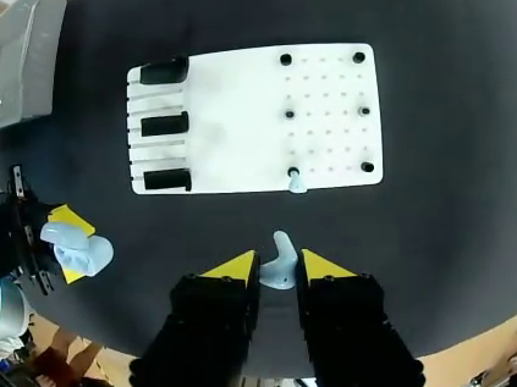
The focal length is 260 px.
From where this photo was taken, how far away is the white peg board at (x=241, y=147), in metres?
0.275

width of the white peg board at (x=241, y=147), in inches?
6.2

